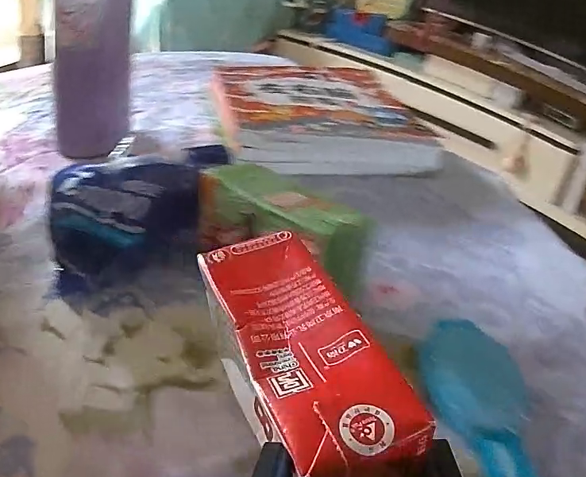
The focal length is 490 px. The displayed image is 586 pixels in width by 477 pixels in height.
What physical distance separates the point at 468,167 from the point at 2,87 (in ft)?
1.607

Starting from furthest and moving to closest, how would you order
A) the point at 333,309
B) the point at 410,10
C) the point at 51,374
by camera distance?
the point at 410,10 > the point at 51,374 > the point at 333,309

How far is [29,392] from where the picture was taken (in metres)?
0.164

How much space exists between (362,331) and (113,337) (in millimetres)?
120

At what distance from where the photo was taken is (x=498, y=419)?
0.164 m

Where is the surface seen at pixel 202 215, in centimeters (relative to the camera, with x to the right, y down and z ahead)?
(-4.5, -1.2, 24.1)

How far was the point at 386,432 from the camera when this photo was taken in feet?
0.305

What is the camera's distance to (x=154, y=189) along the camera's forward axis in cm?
23.0

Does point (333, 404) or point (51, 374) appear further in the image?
point (51, 374)

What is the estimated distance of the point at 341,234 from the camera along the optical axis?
0.649 feet

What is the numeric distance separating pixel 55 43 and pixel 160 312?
0.702ft

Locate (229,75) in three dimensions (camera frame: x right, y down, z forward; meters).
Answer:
(-0.058, -0.146, 0.419)

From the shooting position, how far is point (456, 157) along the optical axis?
39.7 centimetres

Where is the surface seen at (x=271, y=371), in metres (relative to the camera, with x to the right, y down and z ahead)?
(-0.005, 0.030, 0.108)

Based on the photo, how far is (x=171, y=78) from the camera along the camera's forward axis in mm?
495

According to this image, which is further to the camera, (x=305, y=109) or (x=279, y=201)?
(x=305, y=109)

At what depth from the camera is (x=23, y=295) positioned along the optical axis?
0.209 metres

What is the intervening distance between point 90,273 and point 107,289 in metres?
0.012

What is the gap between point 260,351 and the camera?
114 mm

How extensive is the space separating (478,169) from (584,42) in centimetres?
116.5

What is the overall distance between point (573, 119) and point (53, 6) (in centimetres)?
136.2

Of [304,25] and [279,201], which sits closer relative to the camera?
[279,201]

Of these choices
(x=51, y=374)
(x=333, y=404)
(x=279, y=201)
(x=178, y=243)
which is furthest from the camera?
(x=178, y=243)
